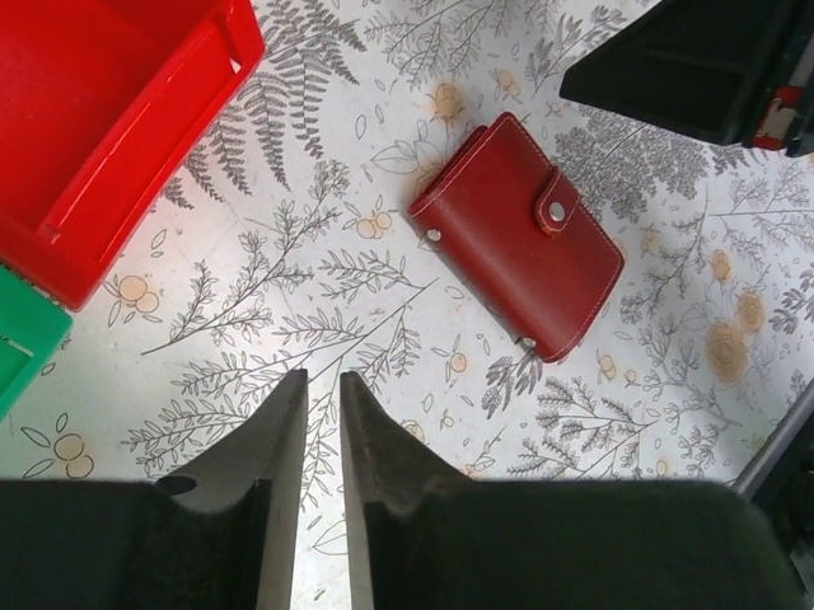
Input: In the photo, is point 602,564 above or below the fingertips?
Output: In the photo, point 602,564 is below the fingertips.
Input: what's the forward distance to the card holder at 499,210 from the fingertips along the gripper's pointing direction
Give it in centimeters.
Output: 12.3 centimeters more.
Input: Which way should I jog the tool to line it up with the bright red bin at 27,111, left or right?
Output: Looks like left.
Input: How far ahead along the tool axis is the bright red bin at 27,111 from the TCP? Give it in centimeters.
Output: 10.1 centimeters in the pointing direction.
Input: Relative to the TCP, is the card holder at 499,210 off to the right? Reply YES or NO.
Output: YES
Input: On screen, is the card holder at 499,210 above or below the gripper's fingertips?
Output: The card holder at 499,210 appears above the gripper's fingertips in the photo.
